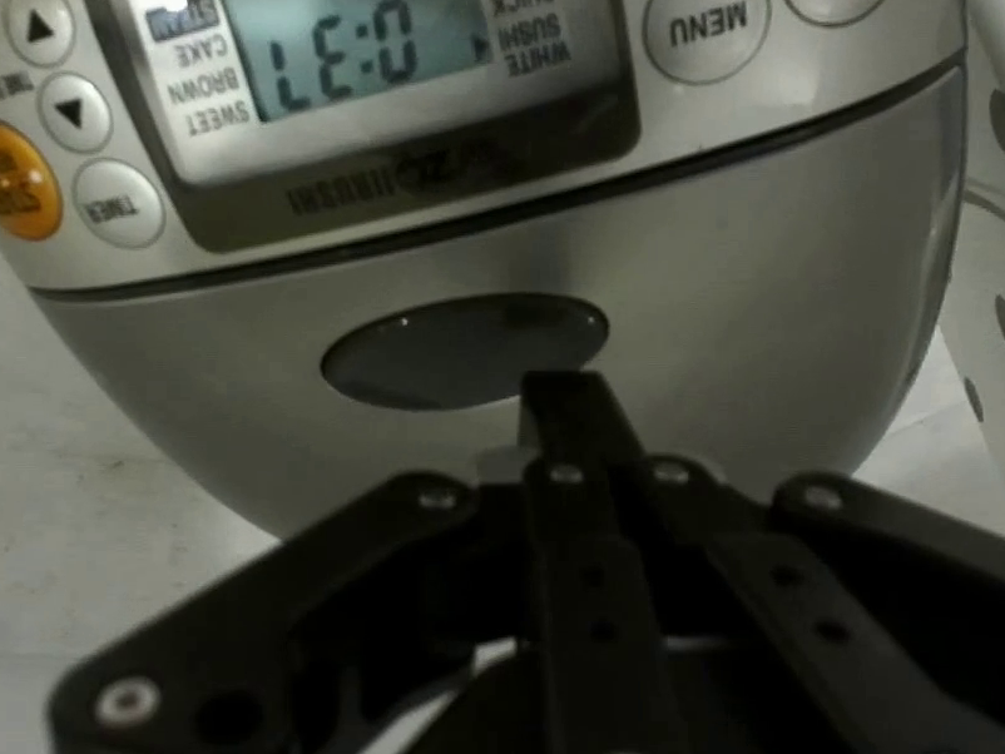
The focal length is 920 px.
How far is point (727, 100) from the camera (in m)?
0.155
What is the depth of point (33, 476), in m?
0.719
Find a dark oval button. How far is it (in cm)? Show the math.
Pixel: (465, 350)
Edge pixels: (322, 375), (608, 330)
Size in the image = sqrt((608 - 322)**2 + (375 - 330)**2) = 290 px
Actual size ~ 6.0 cm
Distance from the camera = focal length * actual size / size in the image = 920 * 6.0 / 290 = 19.0 cm
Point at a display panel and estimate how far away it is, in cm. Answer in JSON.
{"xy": [362, 24], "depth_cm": 15.6}
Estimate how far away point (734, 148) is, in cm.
16.1
